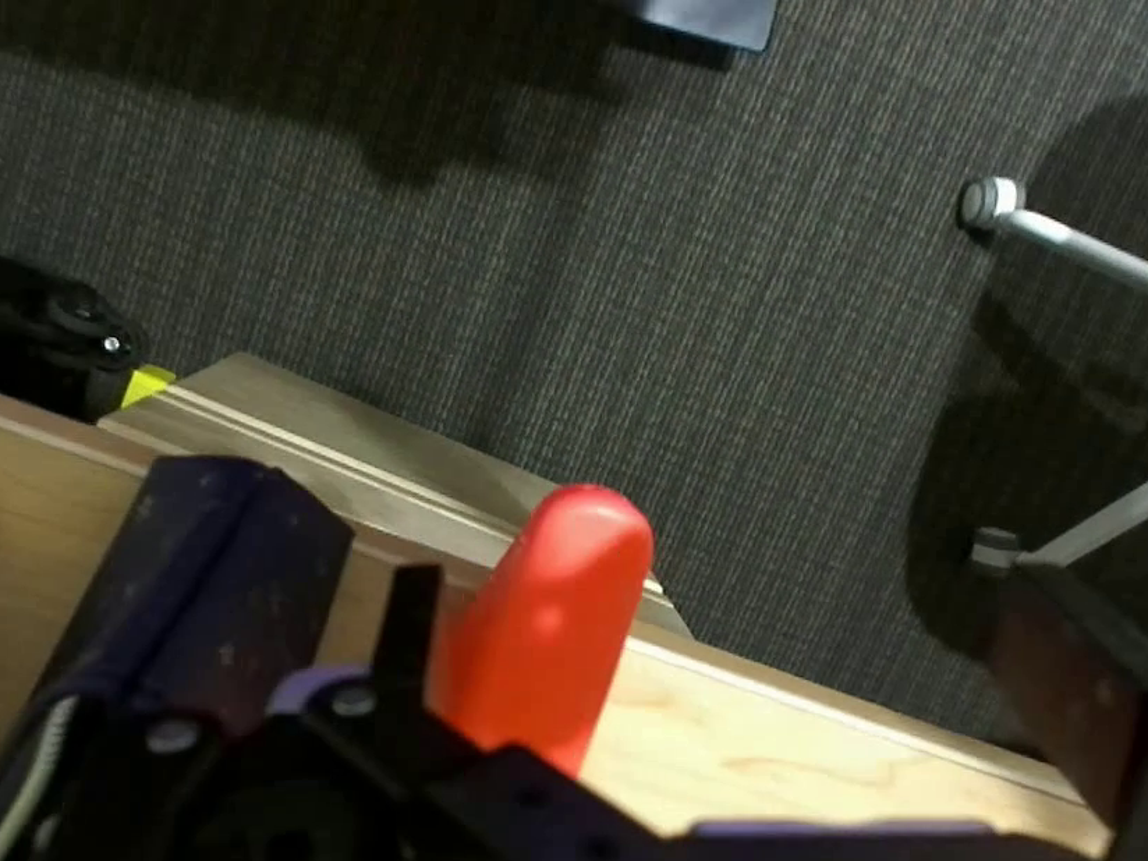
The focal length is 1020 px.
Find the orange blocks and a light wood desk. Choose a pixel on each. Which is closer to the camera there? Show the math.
Orange blocks: pixel (552, 629), depth ≈ 27.3 cm
Light wood desk: pixel (838, 740), depth ≈ 33.2 cm
Depths: 27.3 < 33.2
Closer to the camera: orange blocks
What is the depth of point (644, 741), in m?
0.33
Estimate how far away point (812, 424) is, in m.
1.10
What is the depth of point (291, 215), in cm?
99.9
